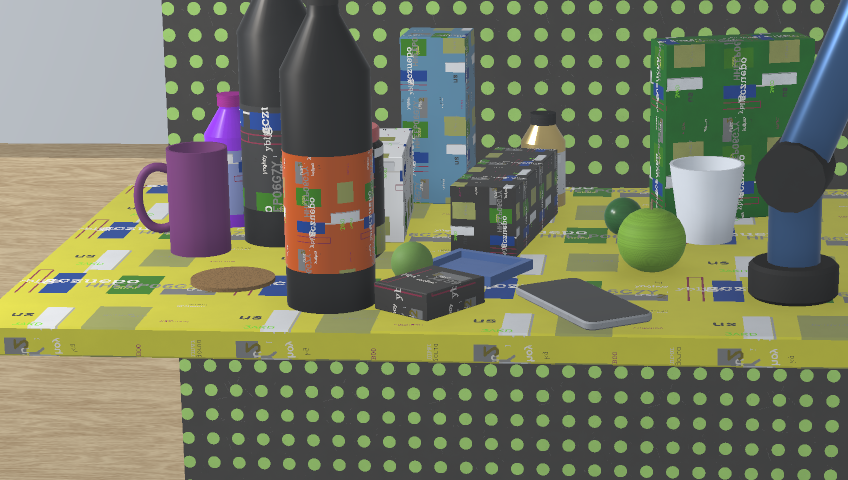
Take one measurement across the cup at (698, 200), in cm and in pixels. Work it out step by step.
Real size ≈ 6.6 cm
Endpoints: (675, 200), (737, 200)
Size in pixels = 737 - 675 = 62 px
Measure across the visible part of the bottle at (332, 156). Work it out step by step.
Real size ≈ 8.6 cm
Endpoints: (282, 158), (372, 155)
Size in pixels = sqrt((372 - 282)^2 + (158 - 155)^2) = 90 px
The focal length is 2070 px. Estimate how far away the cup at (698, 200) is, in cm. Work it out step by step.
Depth = focal length * real size / size in pixels = 2070 * 6.6 / 62 = 220.4 cm
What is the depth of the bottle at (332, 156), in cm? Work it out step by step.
Depth = focal length * real size / size in pixels = 2070 * 8.6 / 90 = 197.8 cm
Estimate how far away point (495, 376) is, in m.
2.867
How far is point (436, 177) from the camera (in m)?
2.443
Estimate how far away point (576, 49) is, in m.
2.743
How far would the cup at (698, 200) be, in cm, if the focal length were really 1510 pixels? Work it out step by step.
Depth = focal length * real size / size in pixels = 1510 * 6.6 / 62 = 160.7 cm
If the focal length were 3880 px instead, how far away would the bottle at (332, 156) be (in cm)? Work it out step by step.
Depth = focal length * real size / size in pixels = 3880 * 8.6 / 90 = 370.8 cm
